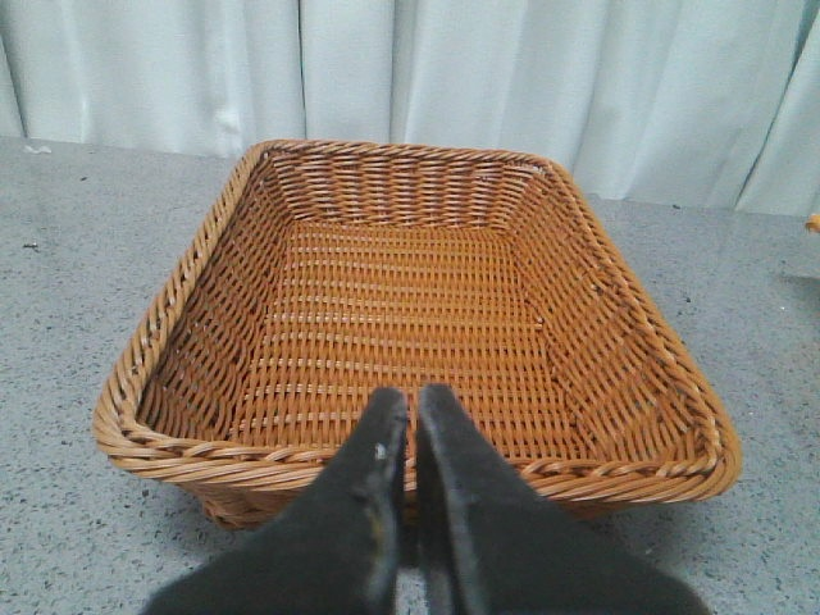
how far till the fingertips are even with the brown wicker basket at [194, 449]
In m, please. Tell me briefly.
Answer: Approximately 0.081 meters.
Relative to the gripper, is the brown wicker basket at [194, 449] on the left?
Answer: Yes
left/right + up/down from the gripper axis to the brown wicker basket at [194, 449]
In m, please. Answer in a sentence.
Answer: Go 0.070 meters to the left and 0.054 meters down.
